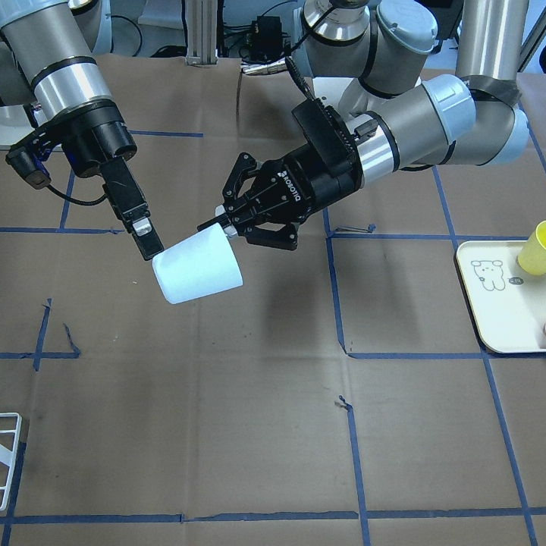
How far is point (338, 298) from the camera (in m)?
0.913
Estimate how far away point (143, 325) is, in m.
0.871
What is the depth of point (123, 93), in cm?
114.7
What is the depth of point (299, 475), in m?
0.769
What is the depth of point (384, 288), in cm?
93.3
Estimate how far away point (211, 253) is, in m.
0.562
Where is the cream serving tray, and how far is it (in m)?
(513, 306), 0.923 m
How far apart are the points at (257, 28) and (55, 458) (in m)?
2.015
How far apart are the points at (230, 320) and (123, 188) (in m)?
0.406
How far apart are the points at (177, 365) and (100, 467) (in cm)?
18.6
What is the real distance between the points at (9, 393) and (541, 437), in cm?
82.0
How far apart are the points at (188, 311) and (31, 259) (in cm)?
29.5
